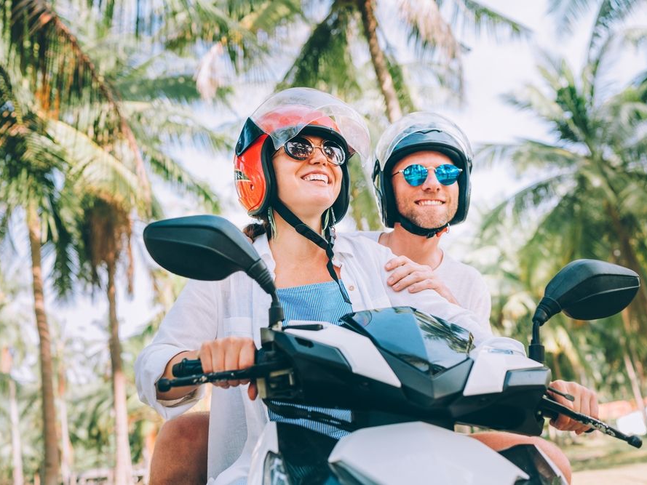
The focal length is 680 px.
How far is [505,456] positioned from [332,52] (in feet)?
42.1

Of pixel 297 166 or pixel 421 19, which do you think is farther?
pixel 421 19

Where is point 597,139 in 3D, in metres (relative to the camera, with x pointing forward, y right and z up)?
(20.53, 8.16, 3.08)

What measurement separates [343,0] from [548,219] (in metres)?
10.6

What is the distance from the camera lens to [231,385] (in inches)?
64.5

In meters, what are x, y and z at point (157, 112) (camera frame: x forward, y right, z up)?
(15.90, -3.89, 3.05)

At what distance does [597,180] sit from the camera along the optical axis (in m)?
18.5

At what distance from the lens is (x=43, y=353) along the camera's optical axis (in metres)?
15.2

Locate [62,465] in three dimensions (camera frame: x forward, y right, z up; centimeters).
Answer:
(4696, -1809, -1551)

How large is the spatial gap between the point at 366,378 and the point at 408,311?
26 cm

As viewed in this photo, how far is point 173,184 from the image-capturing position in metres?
16.5

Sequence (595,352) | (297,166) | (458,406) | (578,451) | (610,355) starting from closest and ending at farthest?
1. (458,406)
2. (297,166)
3. (578,451)
4. (610,355)
5. (595,352)

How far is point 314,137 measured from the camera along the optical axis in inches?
98.0

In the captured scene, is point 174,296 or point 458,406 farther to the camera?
point 174,296

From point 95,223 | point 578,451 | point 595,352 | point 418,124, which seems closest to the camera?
point 418,124

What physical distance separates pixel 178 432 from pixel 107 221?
1381cm

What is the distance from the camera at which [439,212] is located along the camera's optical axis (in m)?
3.96

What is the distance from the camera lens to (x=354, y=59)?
1510cm

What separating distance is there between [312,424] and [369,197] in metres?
12.5

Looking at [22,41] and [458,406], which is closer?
[458,406]

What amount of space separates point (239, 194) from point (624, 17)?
54.2ft

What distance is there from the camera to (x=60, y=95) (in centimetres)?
1043

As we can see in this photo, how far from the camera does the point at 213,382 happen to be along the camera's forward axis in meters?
1.52
